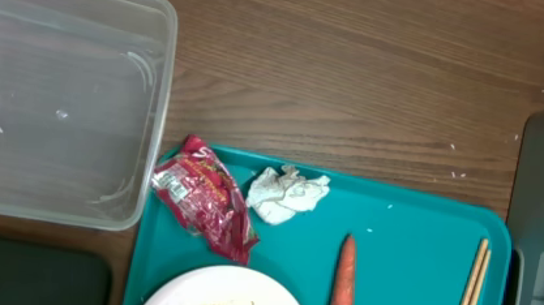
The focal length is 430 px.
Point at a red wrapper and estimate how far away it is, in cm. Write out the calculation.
Position in the image: (195, 184)
Endpoints: (173, 158), (248, 254)
Size in pixels = sqrt((248 - 173)^2 + (254 - 158)^2) = 122 px
True size ≈ 11.8 cm
Distance = focal length * true size / size in pixels = 430 * 11.8 / 122 = 41.6 cm
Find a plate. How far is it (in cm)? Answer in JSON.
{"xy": [230, 291], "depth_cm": 42.8}
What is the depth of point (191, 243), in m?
0.428
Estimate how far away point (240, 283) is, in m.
0.428
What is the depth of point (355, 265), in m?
0.464
